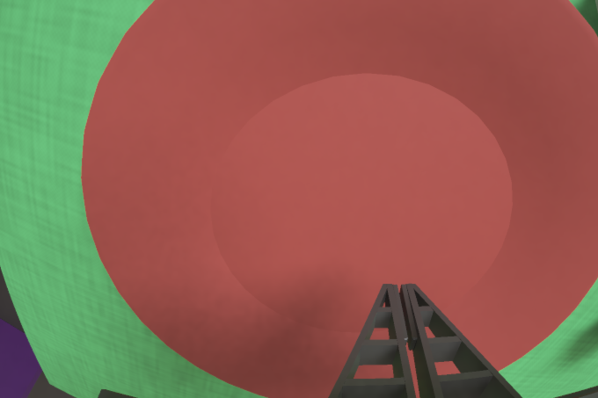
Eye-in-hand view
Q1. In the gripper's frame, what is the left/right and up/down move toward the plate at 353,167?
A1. That's 1.2cm left and 2.4cm up.

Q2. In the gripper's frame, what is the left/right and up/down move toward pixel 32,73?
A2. That's 13.4cm left and 6.3cm up.

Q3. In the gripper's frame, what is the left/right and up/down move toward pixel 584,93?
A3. That's 5.6cm right and 5.6cm up.

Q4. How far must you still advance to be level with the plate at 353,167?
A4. 3.0cm or so.

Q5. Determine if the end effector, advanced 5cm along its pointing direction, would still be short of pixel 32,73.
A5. nope

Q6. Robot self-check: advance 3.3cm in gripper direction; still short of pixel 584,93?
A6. nope

